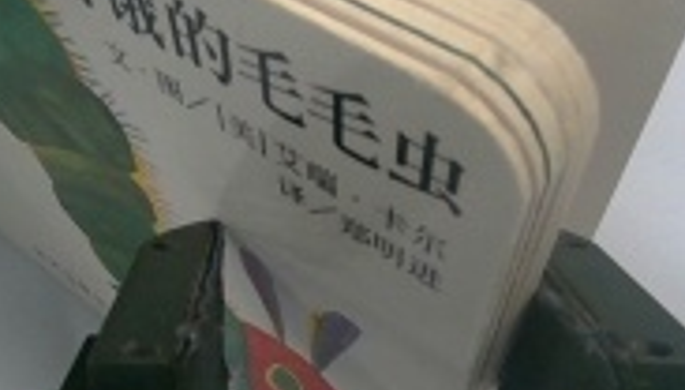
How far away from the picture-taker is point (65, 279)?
0.190 metres

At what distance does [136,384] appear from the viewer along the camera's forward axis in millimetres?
67

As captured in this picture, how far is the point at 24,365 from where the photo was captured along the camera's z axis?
18.4 centimetres

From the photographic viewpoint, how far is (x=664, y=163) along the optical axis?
22.1 centimetres

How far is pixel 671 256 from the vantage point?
20.3 cm

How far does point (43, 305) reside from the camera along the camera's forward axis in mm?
194

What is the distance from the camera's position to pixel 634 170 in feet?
0.721
